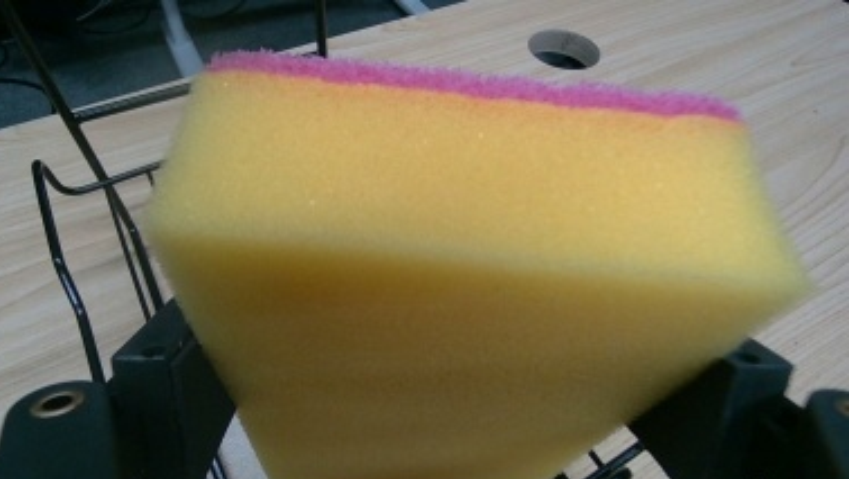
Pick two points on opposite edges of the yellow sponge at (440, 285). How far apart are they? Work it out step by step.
Actual size ≈ 5.8 cm
Opposite edges: (158, 257), (768, 318)
Size in the image = sqrt((768 - 158)^2 + (318 - 257)^2) = 613 px
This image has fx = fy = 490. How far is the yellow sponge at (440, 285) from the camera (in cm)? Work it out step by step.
Distance from the camera = focal length * actual size / size in the image = 490 * 5.8 / 613 = 4.6 cm
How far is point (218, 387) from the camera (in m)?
0.074
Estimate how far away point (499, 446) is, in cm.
8.4
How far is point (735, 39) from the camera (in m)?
0.352
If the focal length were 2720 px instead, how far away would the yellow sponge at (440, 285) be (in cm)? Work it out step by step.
Distance from the camera = focal length * actual size / size in the image = 2720 * 5.8 / 613 = 25.7 cm
